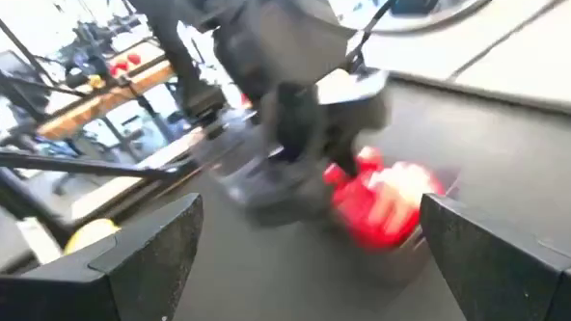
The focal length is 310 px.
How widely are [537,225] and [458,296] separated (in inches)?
14.26

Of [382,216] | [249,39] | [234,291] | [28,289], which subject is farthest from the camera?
[234,291]

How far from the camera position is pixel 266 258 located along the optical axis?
0.47m

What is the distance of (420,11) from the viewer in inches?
98.57

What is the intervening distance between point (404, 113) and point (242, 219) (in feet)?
1.20

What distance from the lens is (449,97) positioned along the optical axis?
57.8 cm

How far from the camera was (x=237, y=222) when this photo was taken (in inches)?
21.88

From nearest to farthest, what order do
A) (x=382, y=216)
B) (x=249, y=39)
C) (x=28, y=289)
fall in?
(x=28, y=289) → (x=249, y=39) → (x=382, y=216)

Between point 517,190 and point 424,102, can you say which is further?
point 424,102

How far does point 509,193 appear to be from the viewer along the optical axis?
396 millimetres

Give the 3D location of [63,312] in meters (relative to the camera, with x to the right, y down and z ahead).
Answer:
(-0.035, 0.024, 0.049)

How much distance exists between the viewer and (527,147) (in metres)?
0.43

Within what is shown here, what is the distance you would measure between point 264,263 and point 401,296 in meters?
0.20

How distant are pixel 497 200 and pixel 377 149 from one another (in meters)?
0.20

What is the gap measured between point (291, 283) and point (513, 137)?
0.39 m

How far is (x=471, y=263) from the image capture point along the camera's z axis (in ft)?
0.27

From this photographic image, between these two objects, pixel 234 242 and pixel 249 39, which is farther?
pixel 234 242

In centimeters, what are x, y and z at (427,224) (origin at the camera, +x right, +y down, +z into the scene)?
(4.7, 2.1, 10.3)

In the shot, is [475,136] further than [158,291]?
Yes

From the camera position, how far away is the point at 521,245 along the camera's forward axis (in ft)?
0.22

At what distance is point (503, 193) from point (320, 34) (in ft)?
1.16

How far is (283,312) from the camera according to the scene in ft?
1.31

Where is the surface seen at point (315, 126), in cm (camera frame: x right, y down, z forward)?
(2.5, -2.8, 26.1)
